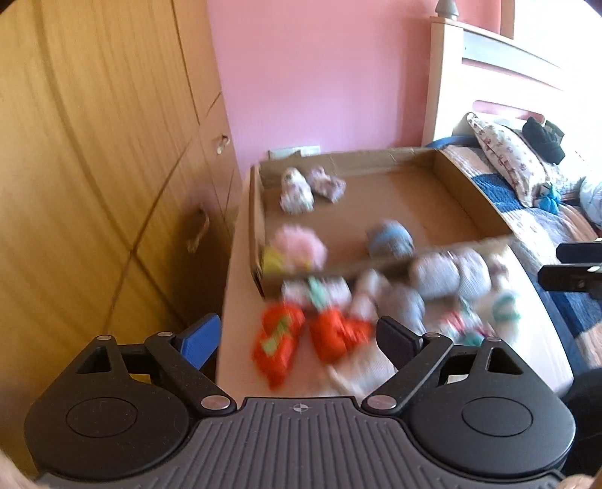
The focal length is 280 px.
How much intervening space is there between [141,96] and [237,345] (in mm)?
318

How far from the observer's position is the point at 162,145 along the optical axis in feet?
1.110

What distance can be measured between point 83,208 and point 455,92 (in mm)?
916

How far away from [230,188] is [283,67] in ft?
1.265

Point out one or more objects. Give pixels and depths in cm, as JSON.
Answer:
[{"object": "grey-blue rolled sock", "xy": [389, 239], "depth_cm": 28.7}, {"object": "cardboard box", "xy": [406, 187], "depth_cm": 41.4}, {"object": "pillow", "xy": [507, 158], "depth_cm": 59.9}]

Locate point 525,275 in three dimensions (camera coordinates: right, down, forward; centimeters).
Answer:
(29.6, 2.3, 28.0)

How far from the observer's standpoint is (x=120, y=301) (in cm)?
23.7

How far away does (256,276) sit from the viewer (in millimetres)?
283

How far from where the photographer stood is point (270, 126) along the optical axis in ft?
2.674

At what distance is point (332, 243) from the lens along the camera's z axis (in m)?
0.346

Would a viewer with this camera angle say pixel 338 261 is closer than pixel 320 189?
Yes

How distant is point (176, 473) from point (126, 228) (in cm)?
28.3

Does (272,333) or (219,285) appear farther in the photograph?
(219,285)

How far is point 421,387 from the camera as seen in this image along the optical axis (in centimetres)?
6.5

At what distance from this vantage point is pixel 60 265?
0.517 feet

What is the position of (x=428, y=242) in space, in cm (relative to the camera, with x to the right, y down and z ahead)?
(16.8, -1.9, 33.6)

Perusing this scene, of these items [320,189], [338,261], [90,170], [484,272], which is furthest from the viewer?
[320,189]

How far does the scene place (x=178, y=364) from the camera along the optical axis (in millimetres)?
74
